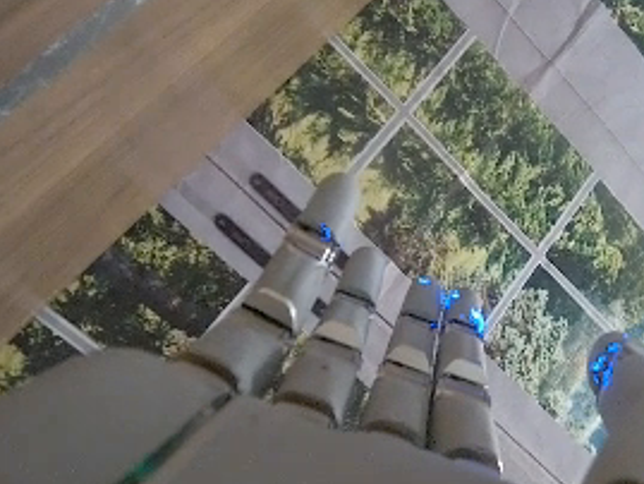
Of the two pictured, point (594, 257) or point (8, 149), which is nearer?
point (8, 149)

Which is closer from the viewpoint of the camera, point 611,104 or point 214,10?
point 214,10

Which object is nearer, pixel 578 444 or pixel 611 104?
pixel 578 444

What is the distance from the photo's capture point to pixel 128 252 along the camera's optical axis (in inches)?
19.59

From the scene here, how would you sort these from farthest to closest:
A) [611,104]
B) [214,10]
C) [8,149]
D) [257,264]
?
[611,104] → [257,264] → [214,10] → [8,149]

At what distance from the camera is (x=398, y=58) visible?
552 millimetres

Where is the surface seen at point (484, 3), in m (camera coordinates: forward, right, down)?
(0.573, 0.175, -0.233)

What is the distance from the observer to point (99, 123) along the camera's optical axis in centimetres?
31.4

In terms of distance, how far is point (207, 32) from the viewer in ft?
1.08

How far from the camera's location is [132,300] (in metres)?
0.49

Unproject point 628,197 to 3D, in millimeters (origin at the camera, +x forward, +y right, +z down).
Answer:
(562, 350, -51)

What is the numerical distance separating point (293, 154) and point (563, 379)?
350 mm

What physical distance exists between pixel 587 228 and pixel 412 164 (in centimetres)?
20.9

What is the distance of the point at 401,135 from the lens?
1.775ft

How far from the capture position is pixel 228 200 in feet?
1.68

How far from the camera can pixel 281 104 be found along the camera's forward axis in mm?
531

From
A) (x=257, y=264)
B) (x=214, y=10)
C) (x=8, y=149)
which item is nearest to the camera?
(x=8, y=149)

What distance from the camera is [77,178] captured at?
0.34 meters

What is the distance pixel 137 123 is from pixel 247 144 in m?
0.18

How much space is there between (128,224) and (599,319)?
0.47m

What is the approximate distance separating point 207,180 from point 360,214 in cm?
13.4

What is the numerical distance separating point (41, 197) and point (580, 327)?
0.48 metres

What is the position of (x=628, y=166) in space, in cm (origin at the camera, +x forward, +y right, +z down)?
(56.7, 35.1, -8.4)
